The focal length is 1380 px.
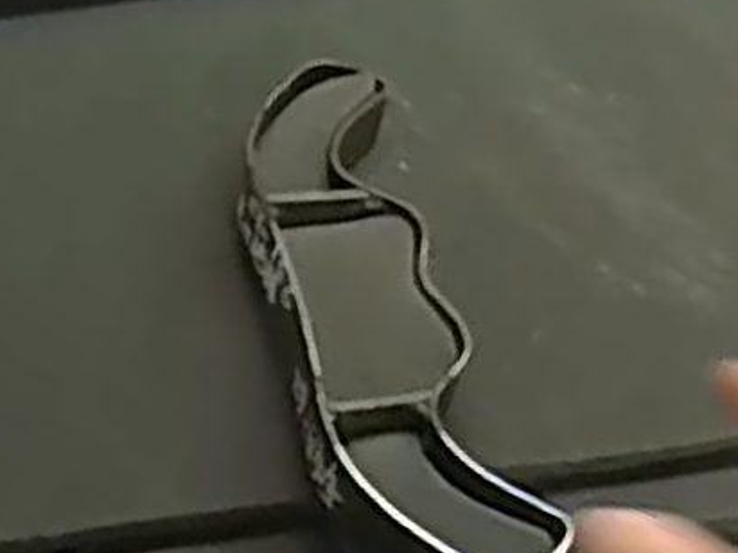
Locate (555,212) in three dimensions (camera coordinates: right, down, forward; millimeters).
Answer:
(70, -24, 524)

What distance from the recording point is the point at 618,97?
56.0cm

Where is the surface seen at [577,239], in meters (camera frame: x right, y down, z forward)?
(0.077, -0.014, 0.516)

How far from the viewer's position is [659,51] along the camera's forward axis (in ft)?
1.893

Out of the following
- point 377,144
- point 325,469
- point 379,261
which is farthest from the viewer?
point 377,144

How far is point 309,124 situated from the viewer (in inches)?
20.14

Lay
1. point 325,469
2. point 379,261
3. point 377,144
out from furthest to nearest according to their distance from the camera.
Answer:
point 377,144 → point 379,261 → point 325,469

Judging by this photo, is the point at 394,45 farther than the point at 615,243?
Yes

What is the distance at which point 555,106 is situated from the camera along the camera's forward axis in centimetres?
55.9

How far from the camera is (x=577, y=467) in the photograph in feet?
1.500

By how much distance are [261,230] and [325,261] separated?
0.082 feet

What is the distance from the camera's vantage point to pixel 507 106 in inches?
21.95

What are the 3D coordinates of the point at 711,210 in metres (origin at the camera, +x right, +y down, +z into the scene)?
(0.128, -0.025, 0.524)

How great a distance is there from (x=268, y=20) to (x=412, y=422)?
8.87 inches

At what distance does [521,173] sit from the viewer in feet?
1.760

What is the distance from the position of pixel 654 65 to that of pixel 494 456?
19.8 centimetres

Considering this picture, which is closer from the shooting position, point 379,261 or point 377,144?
point 379,261

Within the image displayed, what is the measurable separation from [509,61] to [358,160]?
0.083 metres

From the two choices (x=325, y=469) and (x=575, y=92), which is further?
(x=575, y=92)

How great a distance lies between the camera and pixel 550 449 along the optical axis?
46.0cm

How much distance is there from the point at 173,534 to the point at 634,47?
27.9 cm

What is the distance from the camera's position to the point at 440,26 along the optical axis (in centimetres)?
58.8

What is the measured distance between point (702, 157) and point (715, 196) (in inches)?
0.78
